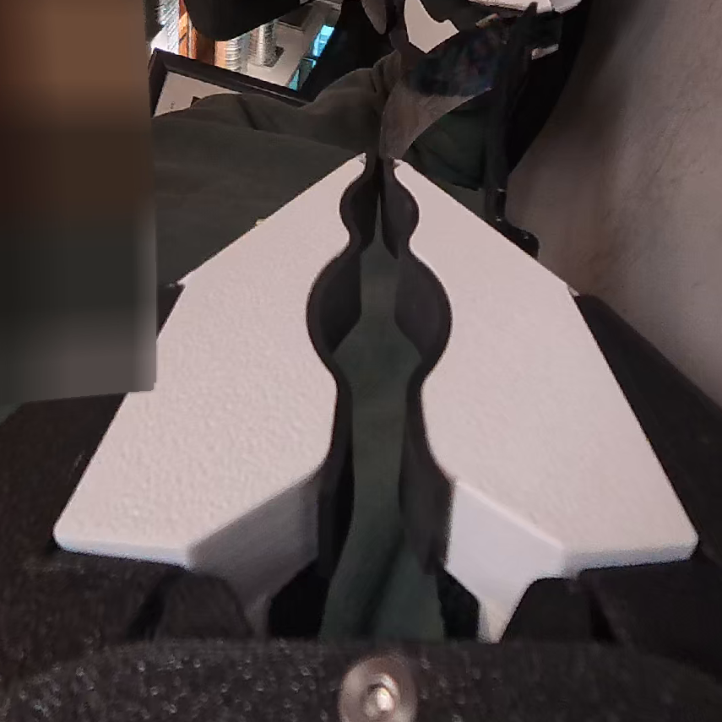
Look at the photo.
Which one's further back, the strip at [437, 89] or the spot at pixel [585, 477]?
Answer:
The strip at [437, 89]
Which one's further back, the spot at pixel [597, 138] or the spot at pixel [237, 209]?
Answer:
The spot at pixel [237, 209]
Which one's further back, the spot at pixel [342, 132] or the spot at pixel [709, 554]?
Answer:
The spot at pixel [342, 132]
